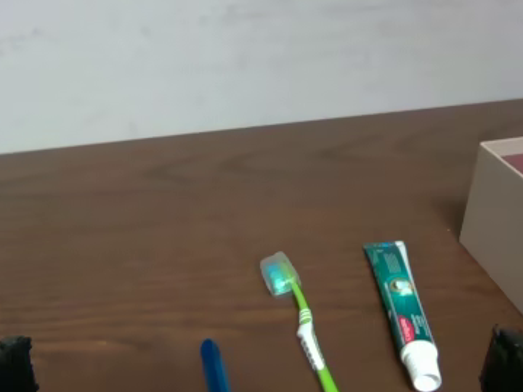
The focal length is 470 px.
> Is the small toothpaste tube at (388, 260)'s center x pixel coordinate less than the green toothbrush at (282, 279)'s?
no
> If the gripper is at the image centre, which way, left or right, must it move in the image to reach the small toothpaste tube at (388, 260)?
right
